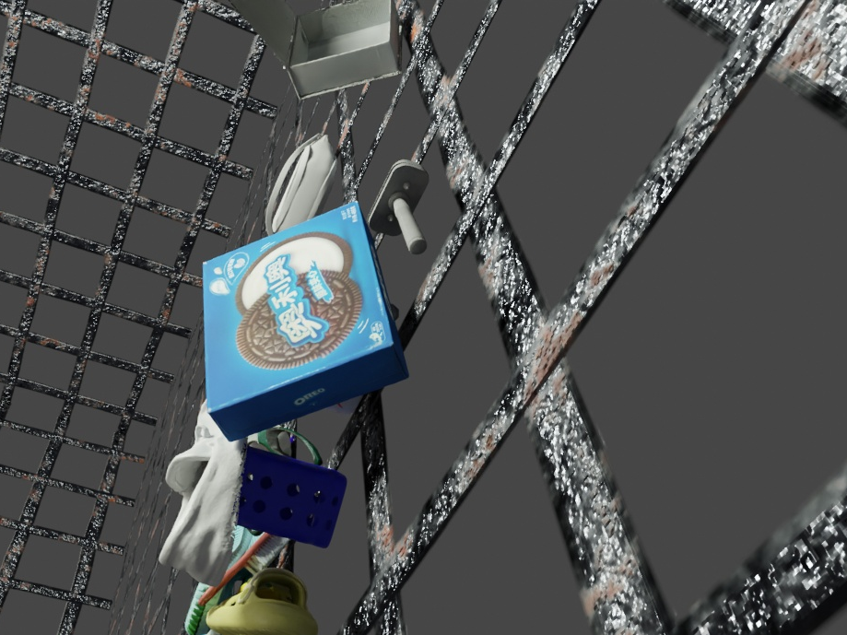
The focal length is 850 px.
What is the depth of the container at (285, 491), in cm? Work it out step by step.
Edges: (241, 484), (340, 510)
Real size parallel to the image plane ≈ 11.0 cm
Apparent size = sqrt((340 - 241)^2 + (510 - 484)^2) = 102 px
Depth = focal length * real size / apparent size = 850 * 11.0 / 102 = 91.7 cm
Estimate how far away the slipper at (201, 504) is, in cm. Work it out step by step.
Edges: (207, 407), (188, 575)
Real size parallel to the image plane ≈ 17.2 cm
Apparent size = sqrt((207 - 188)^2 + (575 - 407)^2) = 169 px
Depth = focal length * real size / apparent size = 850 * 17.2 / 169 = 86.5 cm
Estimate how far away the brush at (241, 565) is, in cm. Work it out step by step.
Edges: (197, 603), (282, 538)
Real size parallel to the image plane ≈ 12.1 cm
Apparent size = sqrt((282 - 197)^2 + (603 - 538)^2) = 107 px
Depth = focal length * real size / apparent size = 850 * 12.1 / 107 = 96.1 cm
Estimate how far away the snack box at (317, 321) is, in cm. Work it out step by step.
Edges: (204, 365), (388, 298)
Real size parallel to the image plane ≈ 20.6 cm
Apparent size = sqrt((388 - 204)^2 + (365 - 298)^2) = 196 px
Depth = focal length * real size / apparent size = 850 * 20.6 / 196 = 89.3 cm
